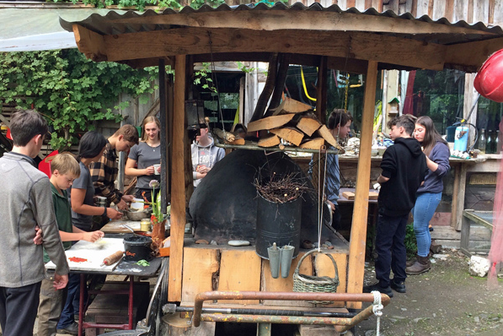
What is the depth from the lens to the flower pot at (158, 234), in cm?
419.9
